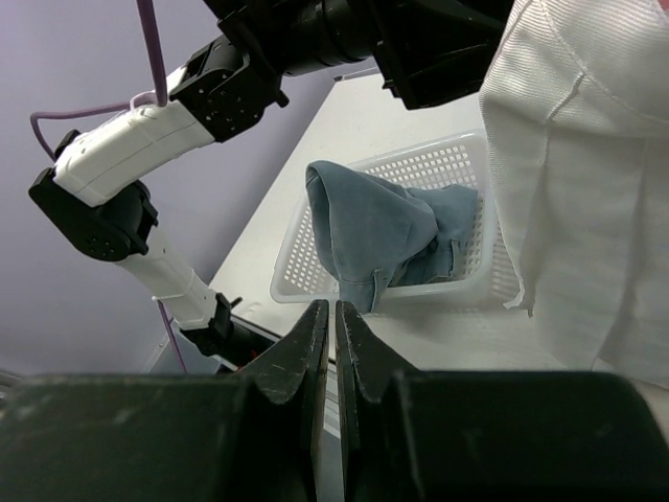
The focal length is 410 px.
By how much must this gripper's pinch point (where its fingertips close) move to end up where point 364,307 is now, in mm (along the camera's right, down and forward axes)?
(42, 52, 351)

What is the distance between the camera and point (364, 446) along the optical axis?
0.05m

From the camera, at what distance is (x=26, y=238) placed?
0.74 meters

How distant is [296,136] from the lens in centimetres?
115.5

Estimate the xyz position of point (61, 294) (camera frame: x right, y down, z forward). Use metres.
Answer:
(-0.526, 0.087, 0.790)

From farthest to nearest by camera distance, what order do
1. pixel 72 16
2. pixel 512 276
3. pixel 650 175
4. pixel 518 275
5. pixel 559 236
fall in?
1. pixel 72 16
2. pixel 512 276
3. pixel 518 275
4. pixel 559 236
5. pixel 650 175

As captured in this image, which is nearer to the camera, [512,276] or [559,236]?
[559,236]

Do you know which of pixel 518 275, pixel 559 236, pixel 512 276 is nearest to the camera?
pixel 559 236

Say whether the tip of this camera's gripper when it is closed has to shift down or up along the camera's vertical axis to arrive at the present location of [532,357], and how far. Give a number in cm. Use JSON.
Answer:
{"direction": "down", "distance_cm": 11.0}

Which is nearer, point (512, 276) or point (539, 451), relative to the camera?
point (539, 451)

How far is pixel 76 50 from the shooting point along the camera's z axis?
75.2cm

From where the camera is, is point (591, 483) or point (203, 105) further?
point (203, 105)

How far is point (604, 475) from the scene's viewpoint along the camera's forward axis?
28mm

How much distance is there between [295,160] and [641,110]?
3.195 feet

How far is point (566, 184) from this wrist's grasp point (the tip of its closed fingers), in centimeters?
13.7

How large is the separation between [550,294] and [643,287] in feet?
0.21

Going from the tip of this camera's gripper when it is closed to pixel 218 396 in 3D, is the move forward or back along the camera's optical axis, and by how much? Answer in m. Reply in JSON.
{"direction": "back", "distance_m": 0.111}

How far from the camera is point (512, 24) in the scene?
151mm

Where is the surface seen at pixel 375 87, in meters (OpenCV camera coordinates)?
(0.109, -0.406, 1.026)

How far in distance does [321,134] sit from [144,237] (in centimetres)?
64.8

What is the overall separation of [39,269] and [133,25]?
0.51 metres

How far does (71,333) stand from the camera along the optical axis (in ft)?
2.67

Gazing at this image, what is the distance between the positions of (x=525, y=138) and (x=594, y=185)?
0.128 feet

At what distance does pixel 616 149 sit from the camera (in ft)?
0.56

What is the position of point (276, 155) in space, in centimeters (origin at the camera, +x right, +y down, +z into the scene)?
(-15.1, -25.5, 111.5)

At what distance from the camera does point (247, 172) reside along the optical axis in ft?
3.46

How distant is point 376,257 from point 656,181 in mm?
330
